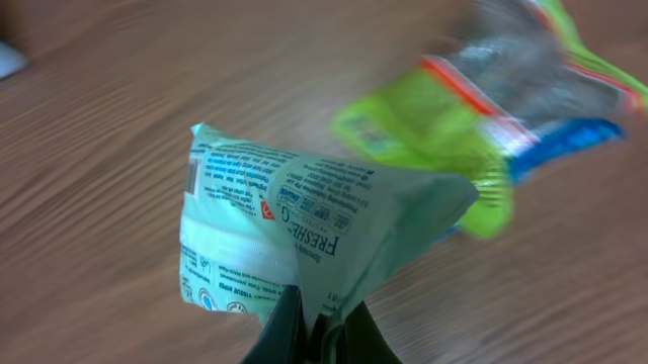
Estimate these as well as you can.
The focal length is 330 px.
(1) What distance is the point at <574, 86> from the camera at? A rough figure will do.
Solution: Looks like 24 cm.
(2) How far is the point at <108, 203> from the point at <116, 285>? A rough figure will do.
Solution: Approximately 7 cm.
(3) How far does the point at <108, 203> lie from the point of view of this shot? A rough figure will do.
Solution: Close to 29 cm.
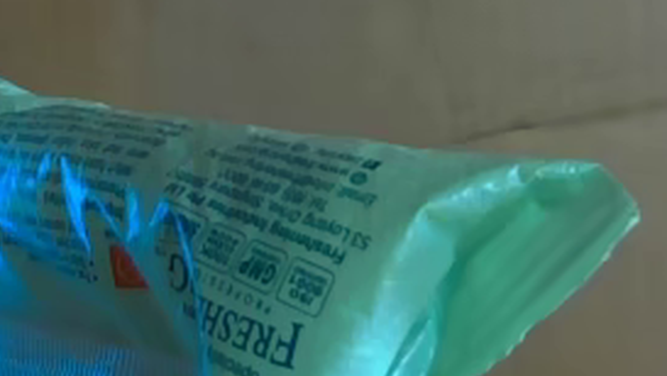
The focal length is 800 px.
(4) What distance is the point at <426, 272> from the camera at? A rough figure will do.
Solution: Looks like 9 cm.
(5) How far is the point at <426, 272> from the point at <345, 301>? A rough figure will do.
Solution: Approximately 1 cm.
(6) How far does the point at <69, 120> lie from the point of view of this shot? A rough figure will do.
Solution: Close to 11 cm.
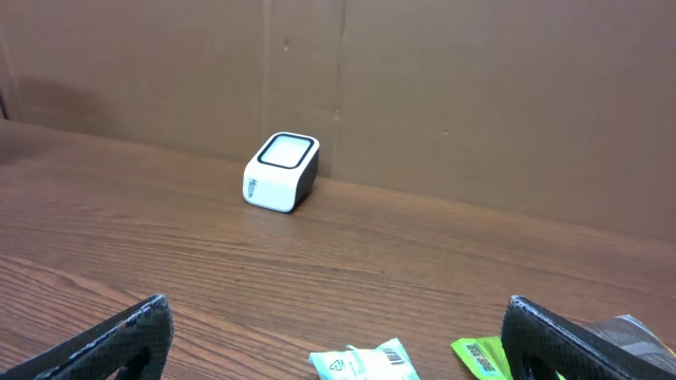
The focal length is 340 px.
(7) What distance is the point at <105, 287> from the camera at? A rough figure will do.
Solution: Looks like 35 cm.
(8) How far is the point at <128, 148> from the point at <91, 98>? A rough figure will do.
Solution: Approximately 16 cm.
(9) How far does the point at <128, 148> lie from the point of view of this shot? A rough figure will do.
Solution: Close to 72 cm.
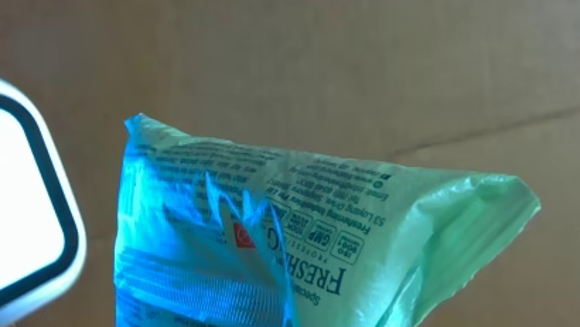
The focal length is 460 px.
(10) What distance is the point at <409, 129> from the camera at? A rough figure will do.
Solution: Looks like 26 cm.
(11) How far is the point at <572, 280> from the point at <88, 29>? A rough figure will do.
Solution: Approximately 32 cm.
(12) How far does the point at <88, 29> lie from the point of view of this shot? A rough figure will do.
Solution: Close to 26 cm.
